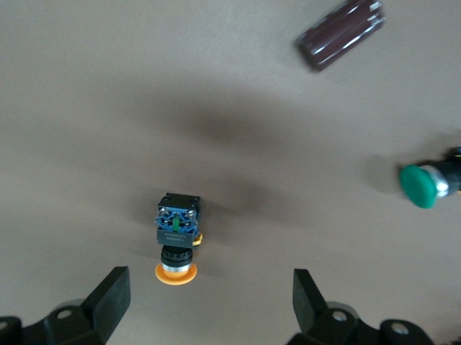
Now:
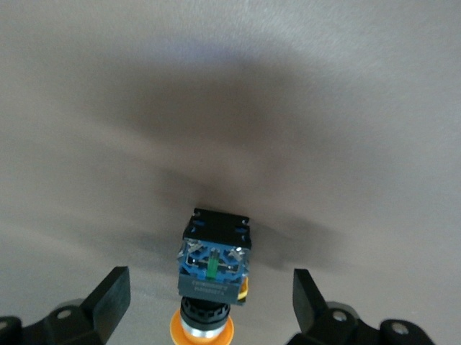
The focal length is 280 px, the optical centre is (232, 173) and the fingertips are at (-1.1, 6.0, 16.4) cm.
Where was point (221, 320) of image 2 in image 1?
[186, 260]
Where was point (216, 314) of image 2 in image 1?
[181, 256]
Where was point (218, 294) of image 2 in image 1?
[180, 241]
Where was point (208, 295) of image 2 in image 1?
[175, 242]
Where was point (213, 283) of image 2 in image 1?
[177, 234]
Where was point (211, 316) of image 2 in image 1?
[178, 257]
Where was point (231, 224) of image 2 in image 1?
[187, 199]
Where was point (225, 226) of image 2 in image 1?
[184, 200]
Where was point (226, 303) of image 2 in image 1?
[189, 248]
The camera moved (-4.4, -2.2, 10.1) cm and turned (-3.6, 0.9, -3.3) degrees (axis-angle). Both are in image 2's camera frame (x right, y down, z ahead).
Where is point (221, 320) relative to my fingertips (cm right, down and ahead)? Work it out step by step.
Match in image 1: (186, 260)
Lens distortion: small
With the camera's turn undone = (186, 260) rotated by (3.6, -0.9, 3.3) degrees = (178, 238)
Parallax in y = 238 - 320 = -82 px
Pixels from centre = 238 - 173 = 65 px
Depth = (focal length * move down - pixels from centre * move ahead) / parallax = (280 * (-2.2) - 65 * 10.1) / (-82) = (-616 - 656.5) / (-82) = -1272.5 / (-82) = 15.5 cm
Right of the camera = (x - centre x) * depth / focal length = (221 - 232) * 15.5 / 280 = -0.6 cm
Down from the camera = (y - centre y) * depth / focal length = (320 - 173) * 15.5 / 280 = 8.1 cm
Offset = (right, down, depth) - fingertips = (-0.6, 8.1, 15.5) - (-1.1, 6.0, 16.4) = (0.5, 2.1, -0.9) cm
If I closed now, would that point be between the fingertips? no
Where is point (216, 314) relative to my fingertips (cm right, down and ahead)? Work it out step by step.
Match in image 1: (181, 256)
Lens distortion: small
With the camera's turn undone = (181, 256) rotated by (3.6, -0.9, 3.3) degrees = (173, 234)
Parallax in y = 234 - 314 = -80 px
Pixels from centre = 234 - 173 = 61 px
Depth = (focal length * move down - pixels from centre * move ahead) / parallax = (280 * (-2.2) - 61 * 10.1) / (-80) = (-616 - 616.1) / (-80) = -1232.1 / (-80) = 15.4 cm
Right of the camera = (x - centre x) * depth / focal length = (216 - 232) * 15.4 / 280 = -0.9 cm
Down from the camera = (y - centre y) * depth / focal length = (314 - 173) * 15.4 / 280 = 7.8 cm
Offset = (right, down, depth) - fingertips = (-0.9, 7.8, 15.4) - (-1.1, 6.0, 16.4) = (0.2, 1.8, -1.0) cm
If I closed now, would that point be between the fingertips? maybe
